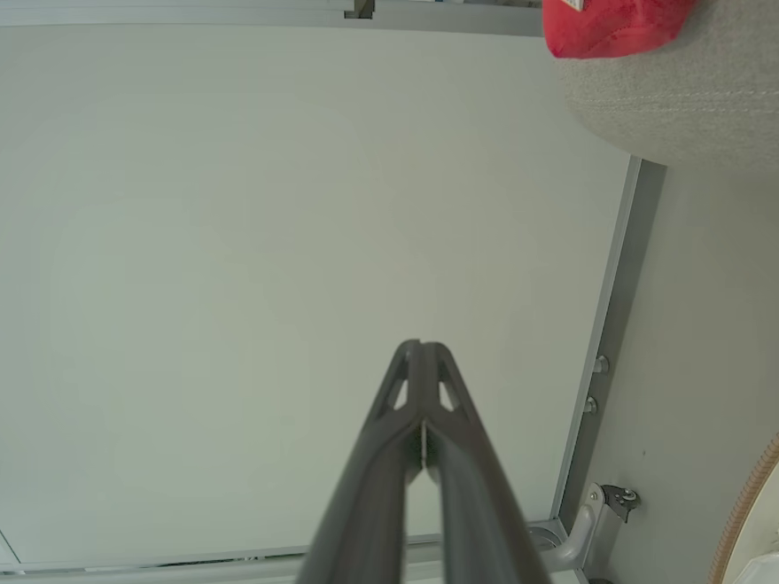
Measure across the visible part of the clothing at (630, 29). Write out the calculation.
Actual size ≈ 6.2 cm
Endpoints: (544, 29), (680, 29)
Apparent size = 680 - 544 = 136 px
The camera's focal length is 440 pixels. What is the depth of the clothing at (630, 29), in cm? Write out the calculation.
Distance = focal length × actual size / apparent size = 440 × 6.2 / 136 = 20.1 cm
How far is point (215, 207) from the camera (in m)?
0.63
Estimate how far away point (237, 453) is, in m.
0.86
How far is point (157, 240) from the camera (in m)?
0.64
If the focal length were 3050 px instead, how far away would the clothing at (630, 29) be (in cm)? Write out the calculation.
Distance = focal length × actual size / apparent size = 3050 × 6.2 / 136 = 139.0 cm
